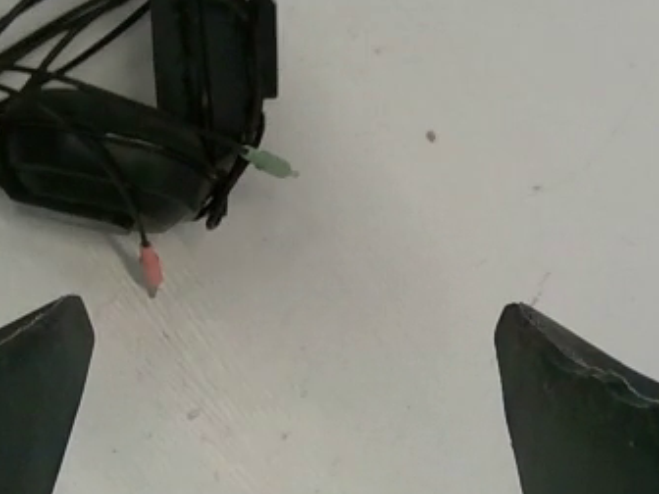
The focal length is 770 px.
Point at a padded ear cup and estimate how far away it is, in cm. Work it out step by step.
Position in the image: (55, 136)
Edge pixels: (96, 216), (124, 99)
Apparent span = √((124 − 96)² + (216 − 99)²) = 120 px
Real span ≈ 5.1 cm
Distance = focal length × real span ÷ apparent span = 770 × 5.1 ÷ 120 = 32.7 cm
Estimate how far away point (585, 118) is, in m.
0.47
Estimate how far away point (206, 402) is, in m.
0.37
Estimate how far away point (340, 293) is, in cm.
40.1
